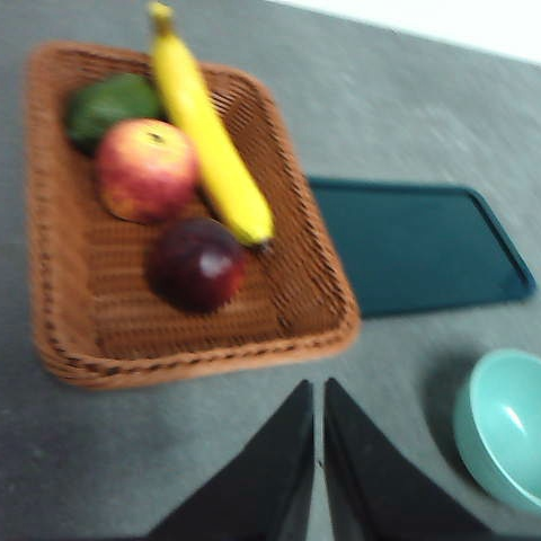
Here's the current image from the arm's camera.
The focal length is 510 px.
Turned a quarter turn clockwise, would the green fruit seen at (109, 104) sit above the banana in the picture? yes
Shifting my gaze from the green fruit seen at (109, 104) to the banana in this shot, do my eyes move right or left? right
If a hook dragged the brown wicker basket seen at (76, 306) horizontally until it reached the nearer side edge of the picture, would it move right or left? left
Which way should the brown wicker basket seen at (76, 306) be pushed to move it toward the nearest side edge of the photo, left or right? left
